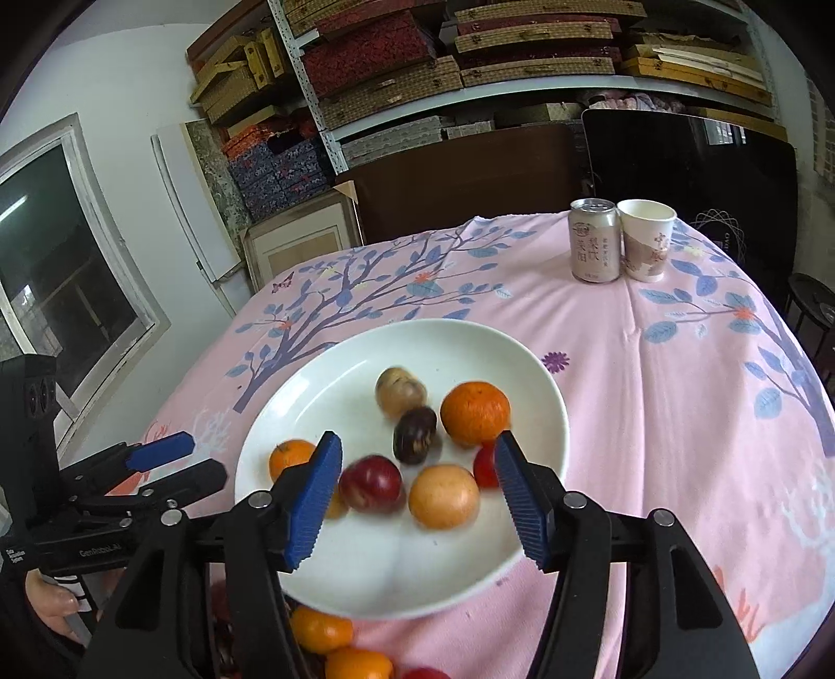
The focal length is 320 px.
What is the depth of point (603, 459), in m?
0.185
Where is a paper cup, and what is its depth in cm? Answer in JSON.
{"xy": [645, 220], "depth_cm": 25.4}
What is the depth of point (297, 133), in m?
1.223
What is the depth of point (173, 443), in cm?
18.1
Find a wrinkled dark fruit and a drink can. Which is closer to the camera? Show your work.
Wrinkled dark fruit: pixel (416, 430), depth ≈ 20.8 cm
Drink can: pixel (593, 218), depth ≈ 28.8 cm
Depths: 20.8 < 28.8
Answer: wrinkled dark fruit
